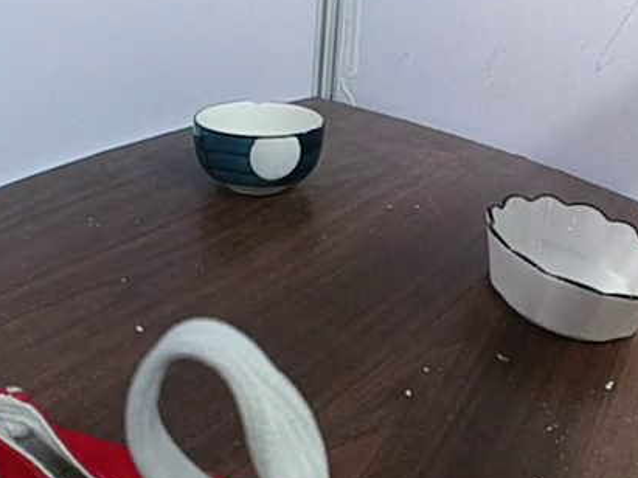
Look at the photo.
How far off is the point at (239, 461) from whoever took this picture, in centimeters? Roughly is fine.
Maybe 21cm.
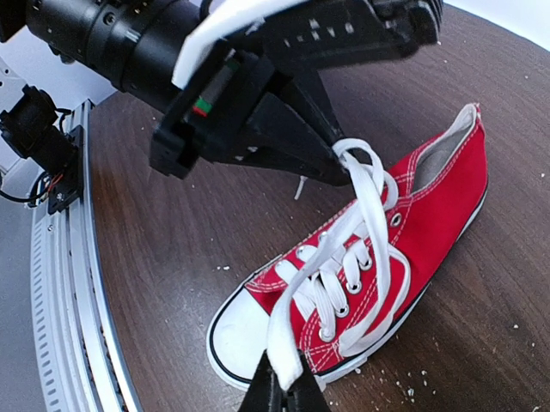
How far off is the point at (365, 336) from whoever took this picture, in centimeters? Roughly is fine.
Maybe 15cm.
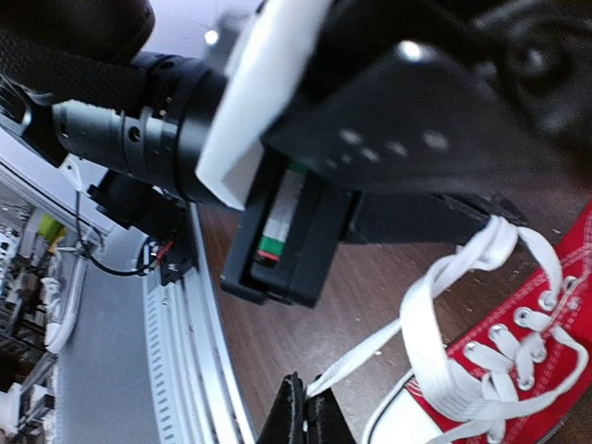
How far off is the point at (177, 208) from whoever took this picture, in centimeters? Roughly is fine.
Maybe 43cm.
